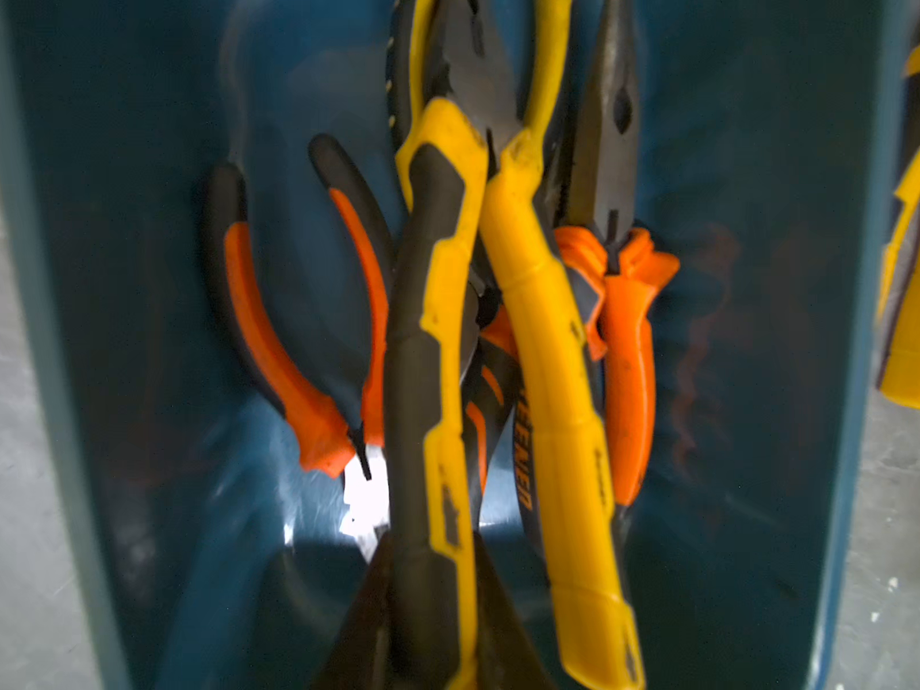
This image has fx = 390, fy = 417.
fingertips to the dark teal storage box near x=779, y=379	99 millimetres.
